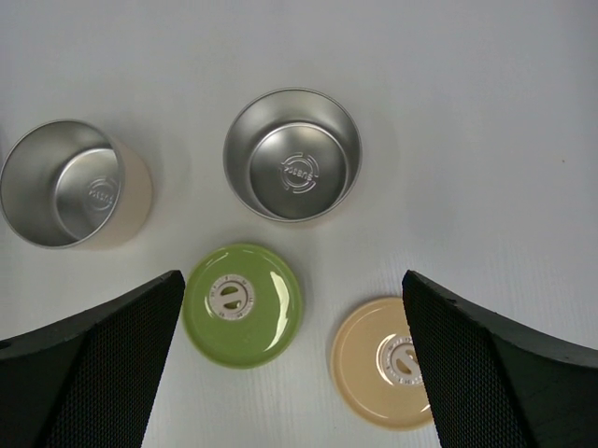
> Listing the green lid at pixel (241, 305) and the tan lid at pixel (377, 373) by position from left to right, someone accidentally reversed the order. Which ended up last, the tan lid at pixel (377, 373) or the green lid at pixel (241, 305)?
The green lid.
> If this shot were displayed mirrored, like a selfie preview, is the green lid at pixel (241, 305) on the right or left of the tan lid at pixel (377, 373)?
Right.
